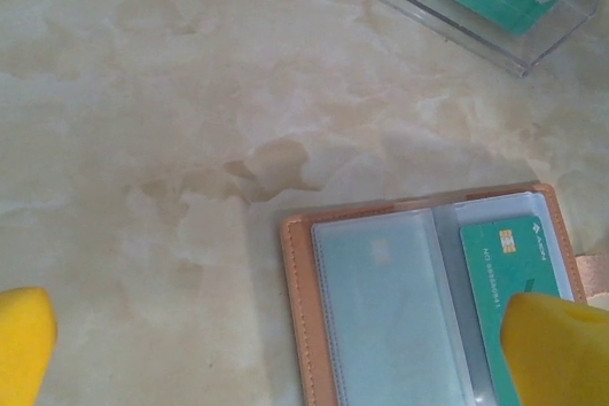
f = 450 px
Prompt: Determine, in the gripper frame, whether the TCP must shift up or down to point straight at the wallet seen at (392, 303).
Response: down

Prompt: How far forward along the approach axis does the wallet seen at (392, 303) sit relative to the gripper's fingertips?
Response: 78 mm

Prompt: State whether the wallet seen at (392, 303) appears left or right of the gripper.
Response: right

